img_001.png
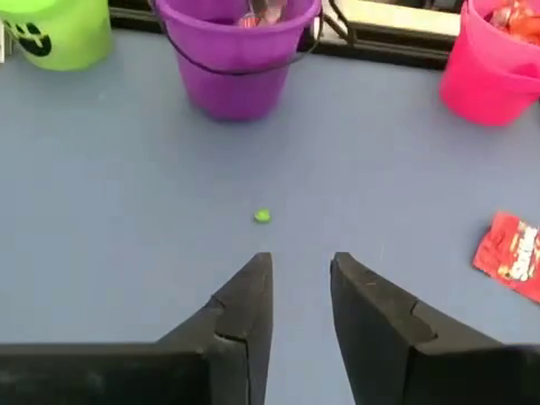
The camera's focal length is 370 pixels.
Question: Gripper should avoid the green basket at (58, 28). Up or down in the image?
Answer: Down.

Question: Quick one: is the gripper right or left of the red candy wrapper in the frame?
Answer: Left.

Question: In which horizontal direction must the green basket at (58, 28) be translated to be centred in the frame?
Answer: Right.

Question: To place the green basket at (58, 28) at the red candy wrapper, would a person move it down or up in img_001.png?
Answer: Down.

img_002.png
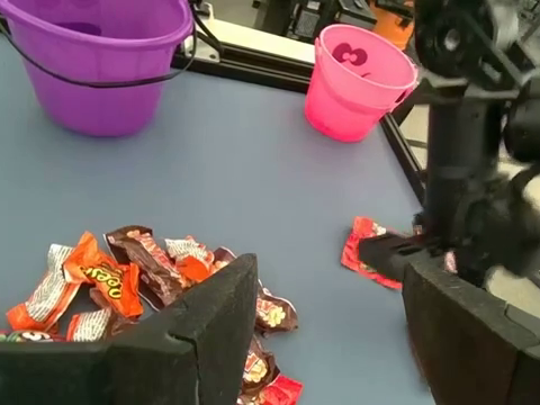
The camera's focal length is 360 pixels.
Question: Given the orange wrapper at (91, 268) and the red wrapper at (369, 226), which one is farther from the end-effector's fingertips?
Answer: The red wrapper.

